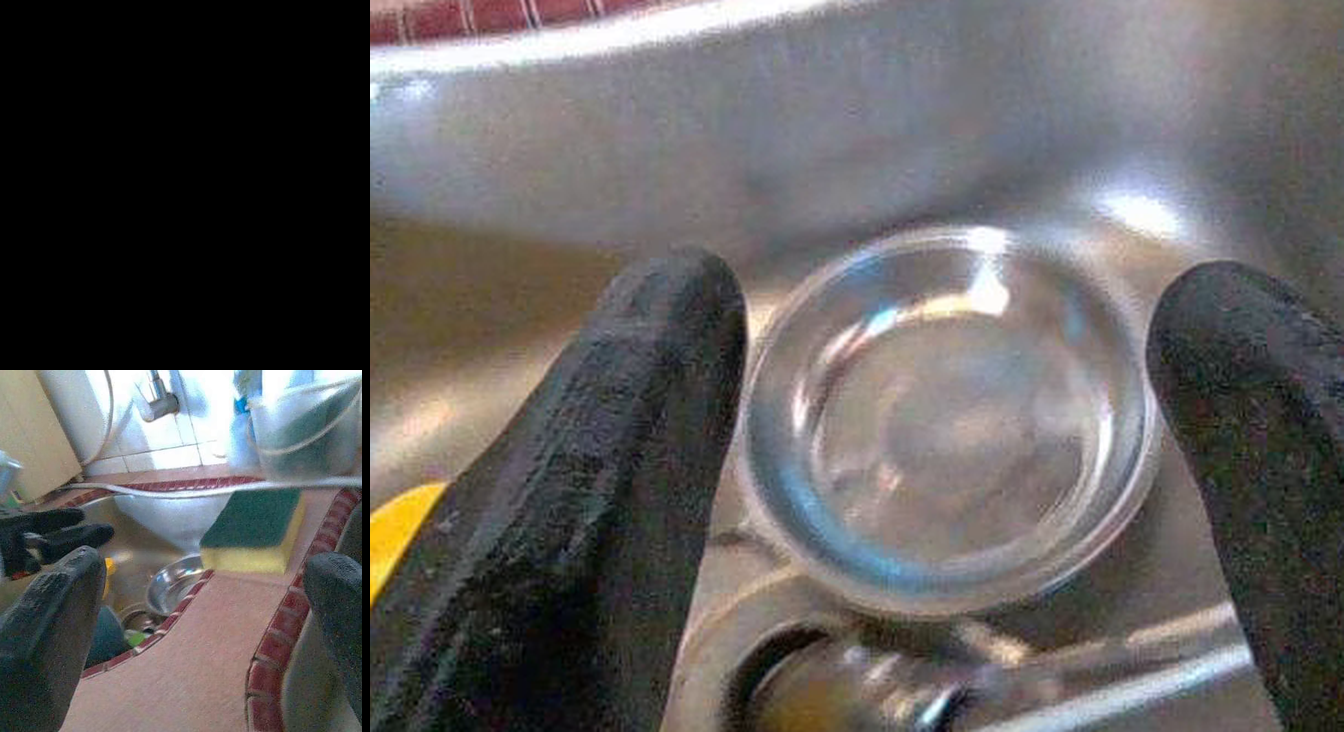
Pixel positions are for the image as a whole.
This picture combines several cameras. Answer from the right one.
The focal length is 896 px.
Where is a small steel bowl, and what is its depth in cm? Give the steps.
Location: (949, 418)
Edges: (903, 230), (984, 607)
Span in the image = √((984 − 903)² + (607 − 230)²) = 386 px
Physical span ≈ 13.3 cm
Depth = focal length × physical span / span in the image = 896 × 13.3 / 386 = 30.9 cm
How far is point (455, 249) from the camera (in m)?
0.302
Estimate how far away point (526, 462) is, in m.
0.064
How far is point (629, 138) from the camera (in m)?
0.283
